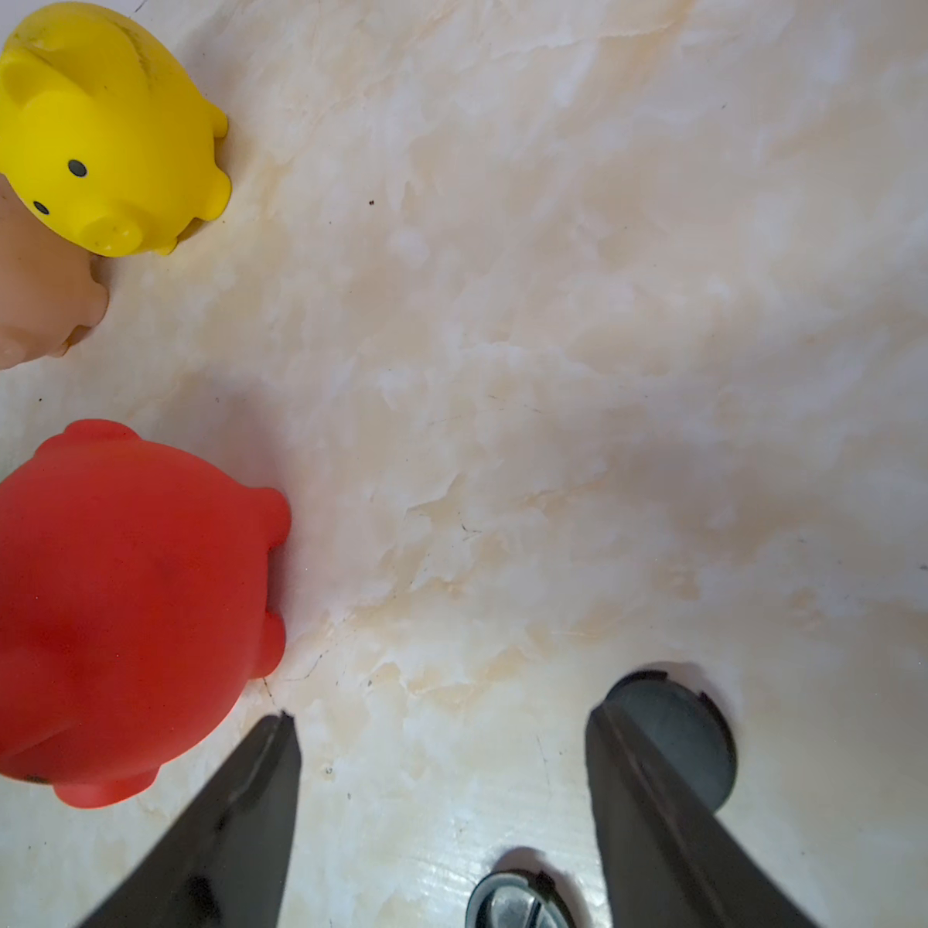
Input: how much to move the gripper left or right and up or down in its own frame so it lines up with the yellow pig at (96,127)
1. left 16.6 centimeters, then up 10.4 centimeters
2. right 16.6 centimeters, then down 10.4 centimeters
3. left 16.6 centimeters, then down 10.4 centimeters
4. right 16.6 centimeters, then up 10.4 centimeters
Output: 1. left 16.6 centimeters, then up 10.4 centimeters
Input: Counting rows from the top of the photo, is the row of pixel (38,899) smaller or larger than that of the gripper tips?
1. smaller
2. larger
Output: 2. larger
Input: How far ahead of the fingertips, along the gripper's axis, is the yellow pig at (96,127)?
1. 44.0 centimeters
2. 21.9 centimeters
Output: 2. 21.9 centimeters
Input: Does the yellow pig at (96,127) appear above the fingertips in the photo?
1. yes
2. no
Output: 1. yes
